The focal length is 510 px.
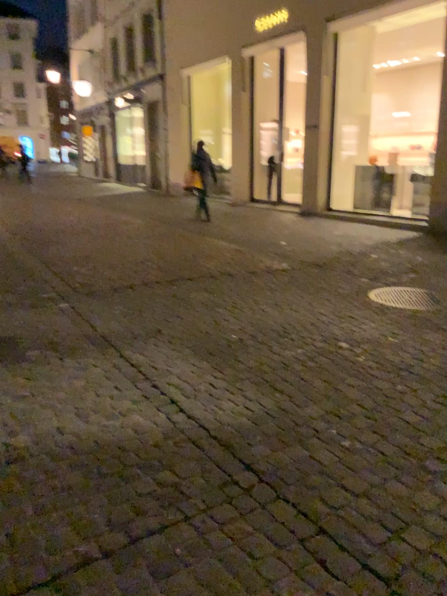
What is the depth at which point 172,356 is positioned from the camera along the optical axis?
332 cm

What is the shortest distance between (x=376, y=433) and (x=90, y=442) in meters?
1.31

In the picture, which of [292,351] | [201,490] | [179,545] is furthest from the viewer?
[292,351]

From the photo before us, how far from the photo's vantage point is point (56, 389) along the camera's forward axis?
112 inches

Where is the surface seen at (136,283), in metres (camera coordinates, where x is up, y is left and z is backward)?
(0.14, 0.85, -4.96)

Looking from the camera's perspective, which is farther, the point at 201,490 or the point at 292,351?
the point at 292,351

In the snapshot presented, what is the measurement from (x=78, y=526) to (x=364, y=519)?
101 cm

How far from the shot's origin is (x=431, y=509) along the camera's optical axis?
6.19ft

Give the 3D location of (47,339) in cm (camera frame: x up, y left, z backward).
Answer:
(-29, 124, -361)

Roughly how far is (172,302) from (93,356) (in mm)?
1207

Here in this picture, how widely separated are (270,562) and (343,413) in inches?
41.4

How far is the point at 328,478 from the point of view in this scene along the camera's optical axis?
2073 mm

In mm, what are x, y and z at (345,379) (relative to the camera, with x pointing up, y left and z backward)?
(-469, -696, -2936)

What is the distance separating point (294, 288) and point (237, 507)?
3160 millimetres

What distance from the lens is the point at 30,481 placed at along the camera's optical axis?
204 centimetres

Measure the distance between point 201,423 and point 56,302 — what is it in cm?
237

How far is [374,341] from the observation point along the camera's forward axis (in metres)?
3.52

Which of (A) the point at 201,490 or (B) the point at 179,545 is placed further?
(A) the point at 201,490

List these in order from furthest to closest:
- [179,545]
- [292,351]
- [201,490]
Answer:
[292,351]
[201,490]
[179,545]

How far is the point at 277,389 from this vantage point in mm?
2839

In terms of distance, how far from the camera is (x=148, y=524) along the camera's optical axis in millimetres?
1814

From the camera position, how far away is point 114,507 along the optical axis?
189cm
